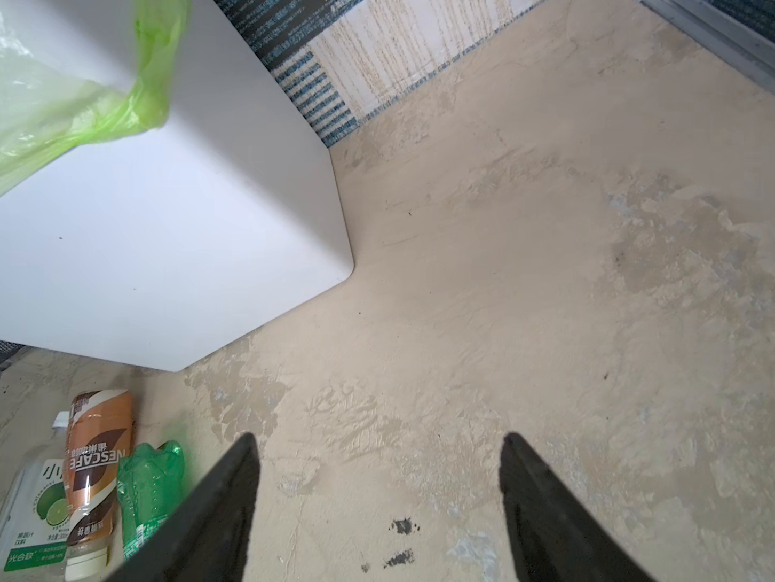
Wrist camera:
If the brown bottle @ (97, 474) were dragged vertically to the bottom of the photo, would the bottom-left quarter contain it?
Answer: yes
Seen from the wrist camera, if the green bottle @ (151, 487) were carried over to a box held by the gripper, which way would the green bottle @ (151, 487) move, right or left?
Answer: right
